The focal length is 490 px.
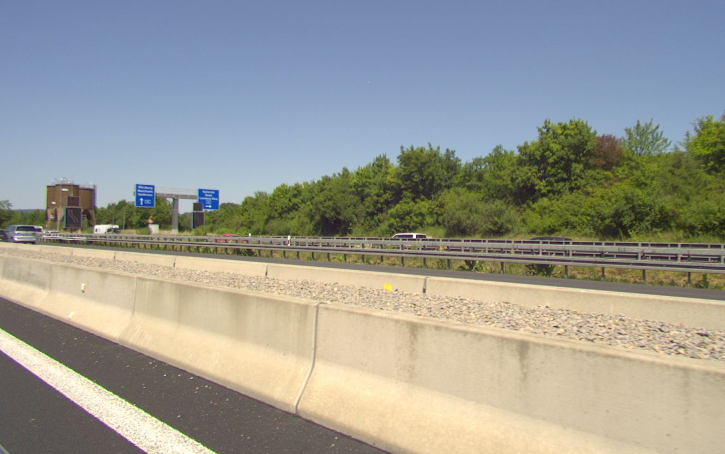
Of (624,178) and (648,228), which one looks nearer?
(648,228)

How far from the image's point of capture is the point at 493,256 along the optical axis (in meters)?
19.7

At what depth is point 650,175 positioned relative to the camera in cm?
4058

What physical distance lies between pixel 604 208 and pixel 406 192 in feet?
89.2

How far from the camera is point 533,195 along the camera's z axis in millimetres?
50617

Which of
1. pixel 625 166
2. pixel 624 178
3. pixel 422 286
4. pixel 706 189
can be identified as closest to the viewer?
pixel 422 286

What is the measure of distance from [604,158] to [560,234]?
8.96 meters

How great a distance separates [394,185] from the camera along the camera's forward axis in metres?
63.2

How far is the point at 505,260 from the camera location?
19427mm

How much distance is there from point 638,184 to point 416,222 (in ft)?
82.9

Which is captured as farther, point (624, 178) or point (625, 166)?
point (625, 166)

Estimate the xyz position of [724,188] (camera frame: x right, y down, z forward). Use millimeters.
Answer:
(27485, -2814, 35869)

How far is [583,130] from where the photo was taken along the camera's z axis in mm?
47174

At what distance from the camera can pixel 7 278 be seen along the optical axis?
428 inches

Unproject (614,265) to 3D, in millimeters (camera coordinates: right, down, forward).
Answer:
(8668, 1284, 16515)

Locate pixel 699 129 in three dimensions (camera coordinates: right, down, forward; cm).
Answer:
(3077, -860, 4311)

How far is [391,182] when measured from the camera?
62363 mm

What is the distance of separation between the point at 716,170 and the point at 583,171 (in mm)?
11057

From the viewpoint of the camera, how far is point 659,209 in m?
37.0

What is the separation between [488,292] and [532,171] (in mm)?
38719

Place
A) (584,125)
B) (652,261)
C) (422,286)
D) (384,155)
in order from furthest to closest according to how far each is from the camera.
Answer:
(384,155), (584,125), (652,261), (422,286)

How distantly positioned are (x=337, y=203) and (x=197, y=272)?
62397mm

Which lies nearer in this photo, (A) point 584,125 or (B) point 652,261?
(B) point 652,261
